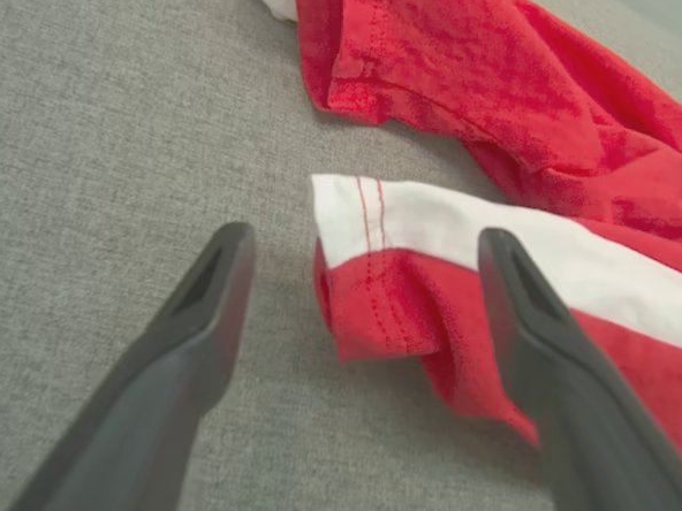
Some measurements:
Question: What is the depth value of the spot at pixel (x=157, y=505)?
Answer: Roughly 69 mm.

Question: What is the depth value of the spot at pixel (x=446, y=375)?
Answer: Roughly 156 mm.

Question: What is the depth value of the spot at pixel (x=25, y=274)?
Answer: Roughly 148 mm.

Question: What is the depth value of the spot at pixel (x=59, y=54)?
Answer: Roughly 176 mm.

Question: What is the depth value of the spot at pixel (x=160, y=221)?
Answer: Roughly 169 mm.

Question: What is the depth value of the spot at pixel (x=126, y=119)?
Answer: Roughly 177 mm.

